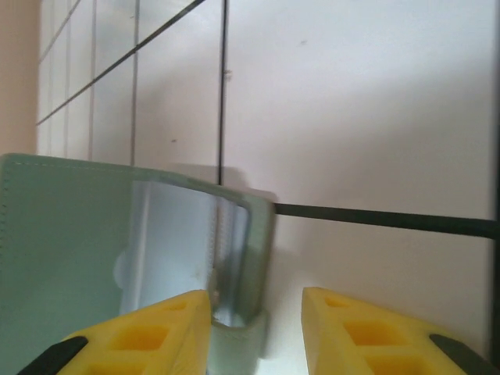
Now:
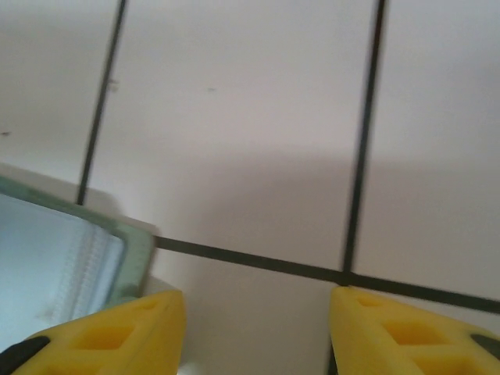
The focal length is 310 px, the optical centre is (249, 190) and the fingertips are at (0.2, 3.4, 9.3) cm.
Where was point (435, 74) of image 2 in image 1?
out of view
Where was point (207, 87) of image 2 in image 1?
[299, 41]
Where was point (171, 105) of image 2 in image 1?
[270, 73]
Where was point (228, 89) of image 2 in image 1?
[317, 34]
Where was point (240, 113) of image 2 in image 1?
[332, 55]
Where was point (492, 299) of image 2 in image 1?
out of view
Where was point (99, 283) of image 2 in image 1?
[233, 248]
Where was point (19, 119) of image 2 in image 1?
[178, 127]
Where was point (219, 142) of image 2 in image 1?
[315, 95]
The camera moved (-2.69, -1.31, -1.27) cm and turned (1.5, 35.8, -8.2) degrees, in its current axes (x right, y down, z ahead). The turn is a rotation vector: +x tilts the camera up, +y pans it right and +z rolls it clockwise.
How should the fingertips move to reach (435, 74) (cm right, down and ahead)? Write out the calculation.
Match in image 1: out of view, so can't triangulate
Depth by eye ≈ 9.8 cm
Right of the camera = (x − centre x) × depth / focal length = (435 − 249) × 9.8 / 310 = 5.9 cm
Down from the camera = (y − centre y) × depth / focal length = (74 − 190) × 9.8 / 310 = -3.7 cm
From the fingertips = (right, down, depth) − fingertips = (5.9, -3.7, 9.8) − (0.2, 3.4, 9.3) = (5.7, -7.1, 0.5) cm
Is that point where the fingertips would close? no
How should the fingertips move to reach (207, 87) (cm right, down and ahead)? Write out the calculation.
Match in image 1: (299, 41)
Lens distortion: small
Corrected for the turn = (299, 41) rotated by (-1.5, -35.8, 8.2) degrees = (118, 34)
Disparity in x = 118 − 207 = -89 px
Pixels from centre = 118 − 249 = -131 px
Depth = (focal length × move right − pixels from centre × move ahead) / disparity = (310 × (-2.69) − (-131) × (-1.27)) / (-89) = (-833.9 − 166.37) / (-89) = -1000.27 / (-89) = 11.2 cm
Right of the camera = (x − centre x) × depth / focal length = (207 − 249) × 11.2 / 310 = -1.5 cm
Down from the camera = (y − centre y) × depth / focal length = (87 − 190) × 11.2 / 310 = -3.7 cm
From the fingertips = (right, down, depth) − fingertips = (-1.5, -3.7, 11.2) − (0.2, 3.4, 9.3) = (-1.7, -7.1, 1.9) cm
Is that point where the fingertips would close? no
